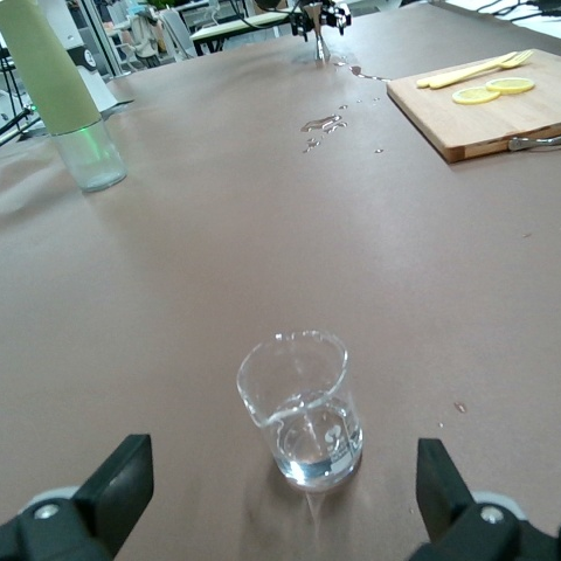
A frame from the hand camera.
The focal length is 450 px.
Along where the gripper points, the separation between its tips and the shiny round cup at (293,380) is 9.8 centimeters.
